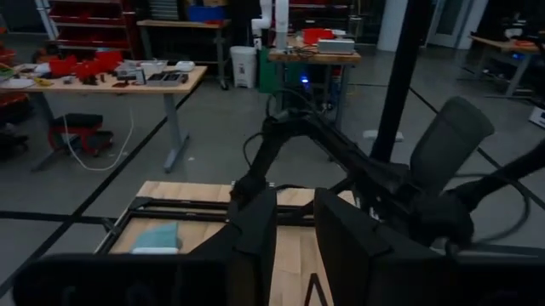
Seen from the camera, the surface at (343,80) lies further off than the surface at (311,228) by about 1.57 meters.
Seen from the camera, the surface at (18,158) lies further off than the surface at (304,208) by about 1.92 meters.
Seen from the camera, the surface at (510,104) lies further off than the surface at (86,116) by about 1.52 meters.
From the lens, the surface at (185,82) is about 2.37 meters away.
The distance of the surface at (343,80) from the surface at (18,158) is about 3.28 meters.
